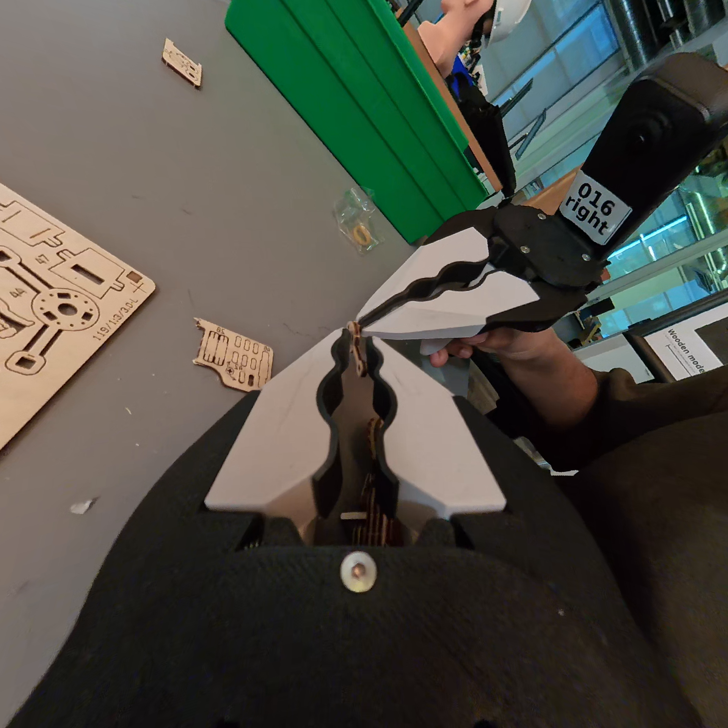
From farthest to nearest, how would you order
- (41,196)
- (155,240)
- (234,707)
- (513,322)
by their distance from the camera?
(513,322), (155,240), (41,196), (234,707)

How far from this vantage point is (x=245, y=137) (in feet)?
0.735

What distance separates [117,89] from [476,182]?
0.295 metres

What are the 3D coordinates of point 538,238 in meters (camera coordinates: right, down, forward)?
(0.109, -0.078, 0.191)

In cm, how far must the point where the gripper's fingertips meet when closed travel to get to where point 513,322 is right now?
8.1

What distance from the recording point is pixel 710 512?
0.179 metres

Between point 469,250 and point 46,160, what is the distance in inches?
7.73

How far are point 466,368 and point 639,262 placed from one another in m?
5.675

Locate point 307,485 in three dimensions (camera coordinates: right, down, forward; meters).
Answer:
(-0.013, 0.027, 0.068)

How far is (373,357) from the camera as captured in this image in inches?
4.81

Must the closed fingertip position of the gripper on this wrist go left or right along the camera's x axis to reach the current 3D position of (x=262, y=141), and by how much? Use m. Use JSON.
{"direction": "left", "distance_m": 0.079}

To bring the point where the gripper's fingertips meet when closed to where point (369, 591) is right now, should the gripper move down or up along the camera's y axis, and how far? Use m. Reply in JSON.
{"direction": "down", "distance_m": 0.051}

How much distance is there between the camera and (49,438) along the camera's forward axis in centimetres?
9.0

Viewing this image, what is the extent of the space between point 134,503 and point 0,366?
0.176ft

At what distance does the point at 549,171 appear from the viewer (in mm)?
4744

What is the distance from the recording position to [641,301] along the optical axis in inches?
148.29

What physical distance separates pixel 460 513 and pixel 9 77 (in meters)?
0.224

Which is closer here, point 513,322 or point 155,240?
point 155,240

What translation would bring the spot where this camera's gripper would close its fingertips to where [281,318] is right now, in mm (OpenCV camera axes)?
(-48, -12, 24)

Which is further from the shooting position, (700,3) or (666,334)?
(700,3)

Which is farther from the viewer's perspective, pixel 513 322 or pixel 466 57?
pixel 466 57

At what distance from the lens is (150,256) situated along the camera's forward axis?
0.440 ft

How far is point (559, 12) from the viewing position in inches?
174.59

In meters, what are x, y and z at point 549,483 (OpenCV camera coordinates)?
(0.042, 0.027, 0.069)

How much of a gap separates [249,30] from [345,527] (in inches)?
15.63

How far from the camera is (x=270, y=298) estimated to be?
0.177 m

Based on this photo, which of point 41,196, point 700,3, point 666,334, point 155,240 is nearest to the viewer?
point 41,196
